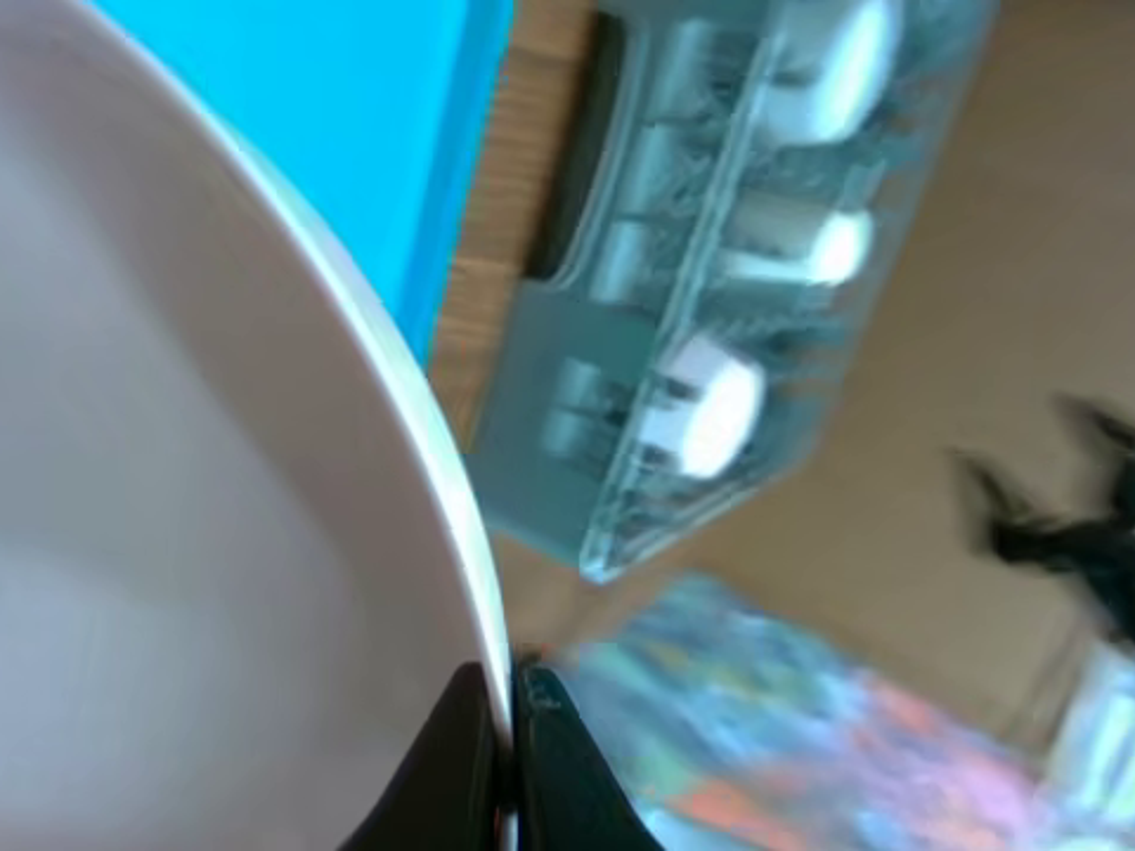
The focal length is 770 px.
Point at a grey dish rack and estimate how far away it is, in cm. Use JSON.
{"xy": [580, 492], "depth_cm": 47.1}
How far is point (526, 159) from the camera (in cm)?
42.4
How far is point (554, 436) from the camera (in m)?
0.47
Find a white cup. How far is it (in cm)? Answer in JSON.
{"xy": [800, 244], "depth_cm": 58.3}
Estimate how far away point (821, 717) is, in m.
0.92
